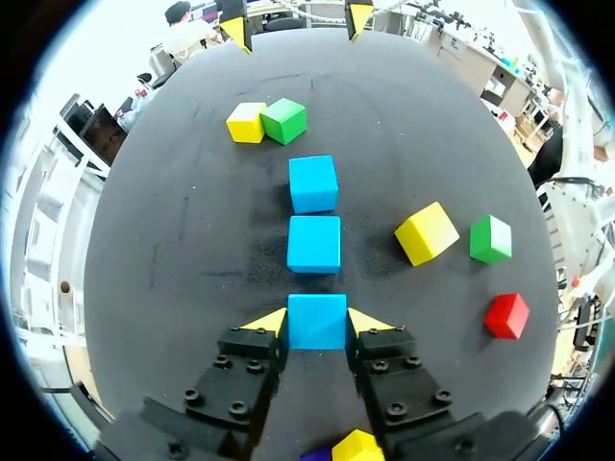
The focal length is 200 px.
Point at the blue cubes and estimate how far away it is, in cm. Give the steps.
Position in the image: (314, 243)
Edges: (287, 244), (340, 244)
Apparent size = 340 - 287 = 53 px
Physical size: about 3.0 cm
Distance from the camera = focal length * physical size / apparent size = 200 * 3.0 / 53 = 11.3 cm
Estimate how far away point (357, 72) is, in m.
0.23
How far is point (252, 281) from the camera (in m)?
0.14
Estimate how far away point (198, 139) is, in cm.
18.5
